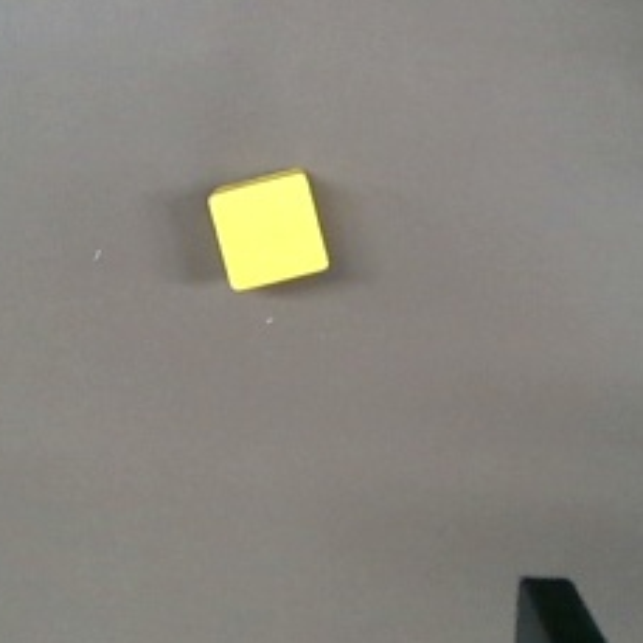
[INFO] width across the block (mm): 54
